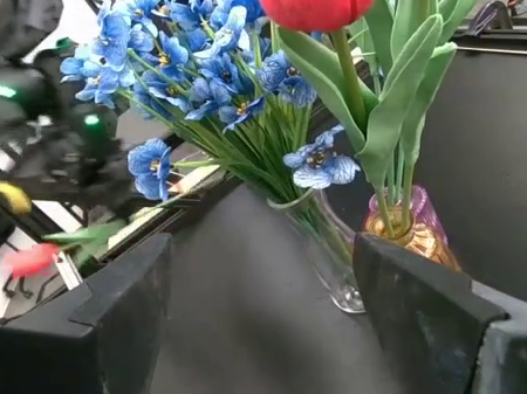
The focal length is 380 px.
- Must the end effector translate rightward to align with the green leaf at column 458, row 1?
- yes
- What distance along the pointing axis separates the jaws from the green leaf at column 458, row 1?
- 0.109 m
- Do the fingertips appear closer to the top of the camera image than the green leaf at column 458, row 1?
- no
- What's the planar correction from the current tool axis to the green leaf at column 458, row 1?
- right: 0.098 m, up: 0.075 m
